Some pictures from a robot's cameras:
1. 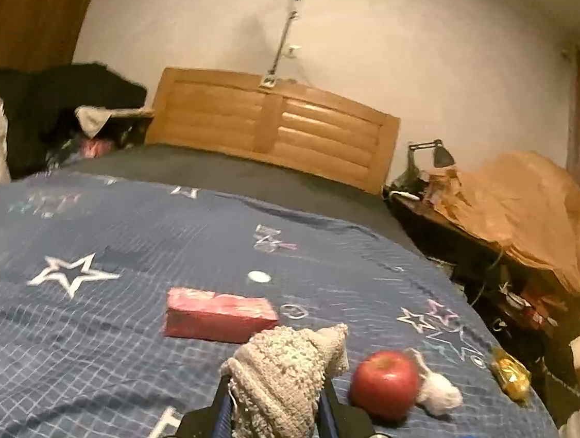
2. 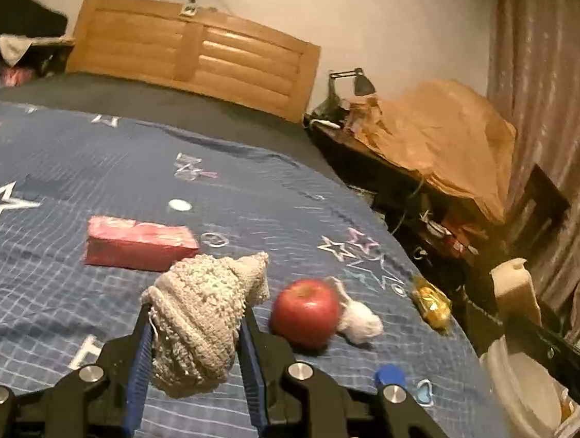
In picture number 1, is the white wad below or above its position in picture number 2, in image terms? below
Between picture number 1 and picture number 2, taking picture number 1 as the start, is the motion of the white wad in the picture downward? no
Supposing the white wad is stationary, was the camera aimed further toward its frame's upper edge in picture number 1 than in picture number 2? yes
